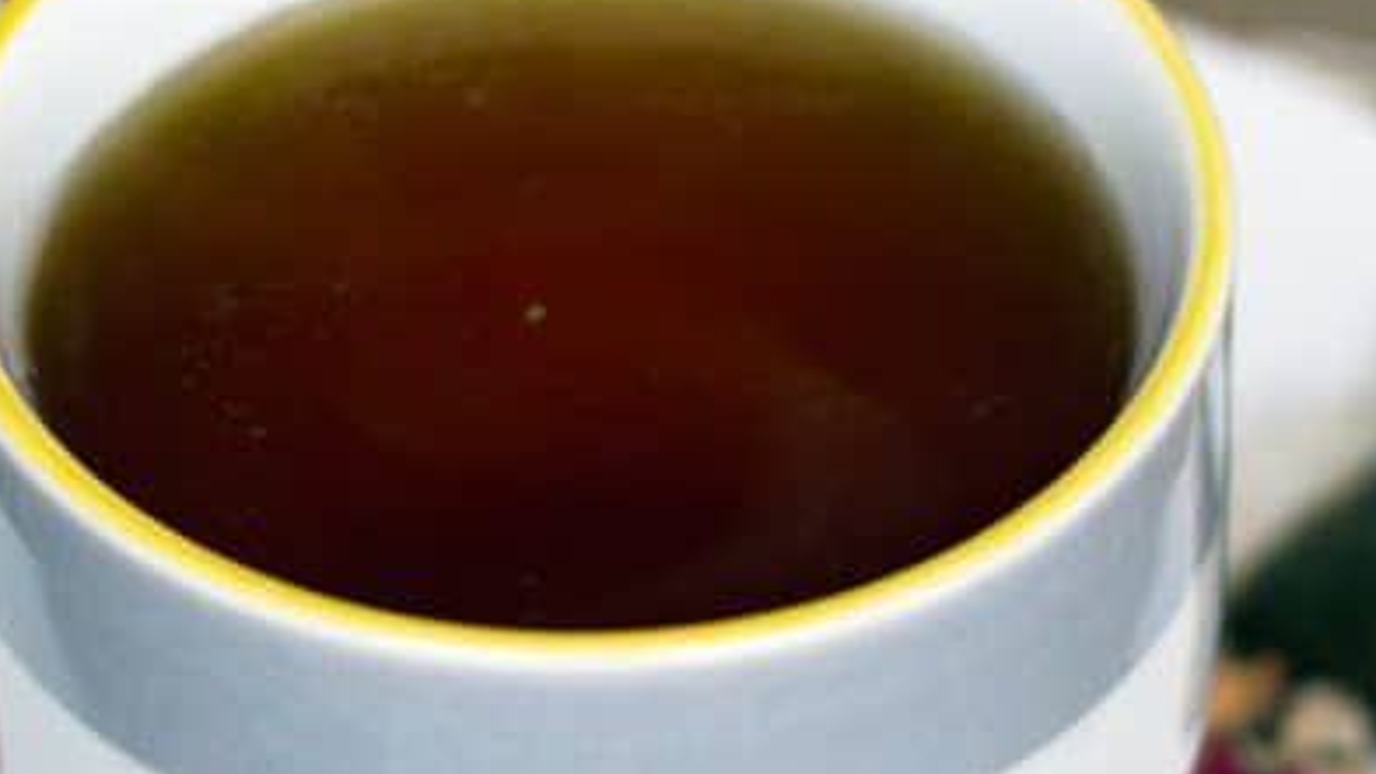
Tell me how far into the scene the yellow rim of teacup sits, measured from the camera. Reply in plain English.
I'd say 43.9 cm.

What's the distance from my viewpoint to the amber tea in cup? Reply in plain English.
The camera is 48.3 cm from the amber tea in cup.

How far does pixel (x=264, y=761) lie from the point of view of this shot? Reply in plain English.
I'd estimate 45.1 cm.

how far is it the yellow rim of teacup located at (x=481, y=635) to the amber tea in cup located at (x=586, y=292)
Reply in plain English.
I'd say 5.0 cm.

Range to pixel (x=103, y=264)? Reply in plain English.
Roughly 48.6 cm from the viewpoint.

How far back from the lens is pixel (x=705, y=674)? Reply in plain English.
43.9 cm.

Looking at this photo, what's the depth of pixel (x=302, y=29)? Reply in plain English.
That's 50.4 cm.

